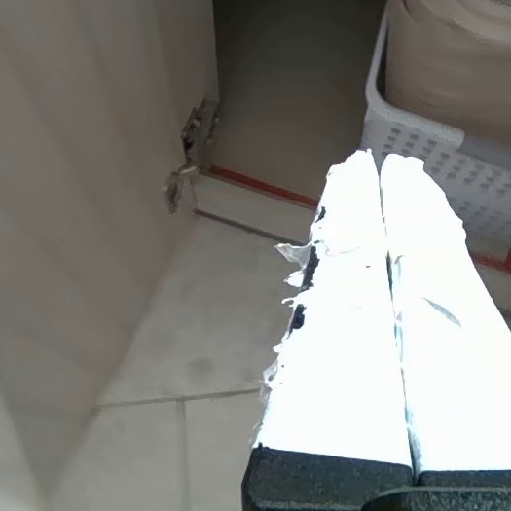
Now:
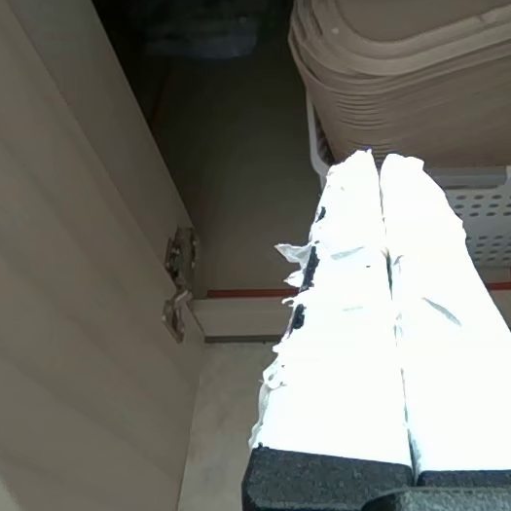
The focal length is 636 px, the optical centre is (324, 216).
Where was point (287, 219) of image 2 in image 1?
[313, 116]
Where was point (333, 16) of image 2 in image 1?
out of view
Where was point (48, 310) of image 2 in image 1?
[60, 168]
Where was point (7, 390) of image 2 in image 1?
[0, 241]
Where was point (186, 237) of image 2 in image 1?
[210, 110]
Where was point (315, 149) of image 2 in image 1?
[373, 76]
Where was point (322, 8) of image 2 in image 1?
out of view
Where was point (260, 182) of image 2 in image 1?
[298, 73]
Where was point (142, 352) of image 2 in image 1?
[135, 218]
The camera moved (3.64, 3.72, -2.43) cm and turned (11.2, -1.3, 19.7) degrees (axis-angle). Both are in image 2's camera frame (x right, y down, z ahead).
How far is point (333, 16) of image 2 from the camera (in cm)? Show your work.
Same point in image 1: out of view, so can't triangulate
Estimated depth ≈ 48.8 cm
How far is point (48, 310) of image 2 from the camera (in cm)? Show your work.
Same point in image 1: (60, 168)
Lens distortion: small
Without the rotation = (60, 168) rotated by (-11.2, 1.3, -19.7) degrees = (93, 381)
Shift in y = 381 - 310 = 71 px
Pixels from centre = 381 - 216 = 165 px
Depth = (focal length × move down - pixels from centre × move ahead) / shift = (636 × 3.72 - 165 × (-2.43)) / 71 = (2365.92 - (-400.95)) / 71 = 2766.87 / 71 = 39.0 cm
